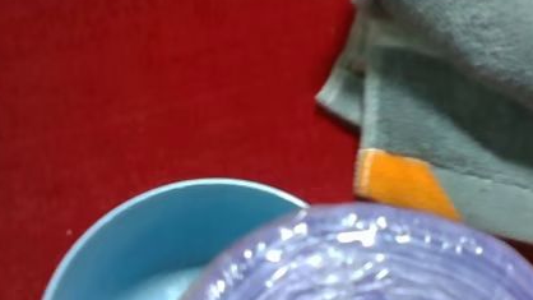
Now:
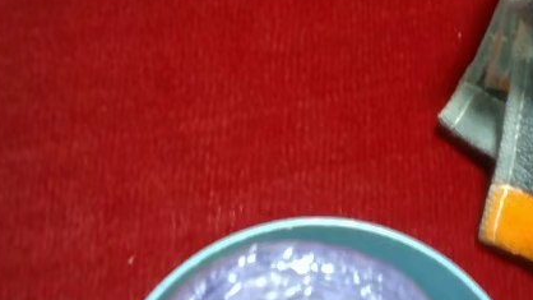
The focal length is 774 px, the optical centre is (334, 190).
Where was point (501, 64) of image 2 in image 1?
[359, 51]
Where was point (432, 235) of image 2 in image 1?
[315, 193]
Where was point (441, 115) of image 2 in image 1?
[317, 96]
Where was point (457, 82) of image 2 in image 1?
[330, 68]
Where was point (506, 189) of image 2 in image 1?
[371, 151]
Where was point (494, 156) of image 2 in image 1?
[360, 125]
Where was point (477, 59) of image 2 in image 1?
[347, 48]
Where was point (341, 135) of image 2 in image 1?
[237, 120]
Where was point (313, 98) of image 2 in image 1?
[212, 91]
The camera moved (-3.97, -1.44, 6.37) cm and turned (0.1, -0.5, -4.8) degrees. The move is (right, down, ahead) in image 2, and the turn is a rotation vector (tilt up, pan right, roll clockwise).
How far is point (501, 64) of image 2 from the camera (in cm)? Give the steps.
In image 1: (359, 51)
Lens distortion: small
Corrected for the turn = (359, 51) rotated by (-0.1, 0.5, 4.8) degrees = (377, 55)
Disparity in x = 377 - 501 = -124 px
Pixels from centre = 377 - 334 = 43 px
Depth = (focal length × move right - pixels from centre × move ahead) / disparity = (774 × (-3.97) - 43 × 6.37) / (-124) = (-3072.78 - 273.91) / (-124) = -3346.69 / (-124) = 27.0 cm
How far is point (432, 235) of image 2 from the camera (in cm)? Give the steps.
In image 1: (315, 193)
Lens distortion: small
Corrected for the turn = (315, 193) rotated by (-0.1, 0.5, 4.8) degrees = (322, 193)
Disparity in x = 322 - 432 = -110 px
Pixels from centre = 322 - 334 = -12 px
Depth = (focal length × move right - pixels from centre × move ahead) / disparity = (774 × (-3.97) - (-12) × 6.37) / (-110) = (-3072.78 - (-76.44)) / (-110) = -2996.34 / (-110) = 27.2 cm
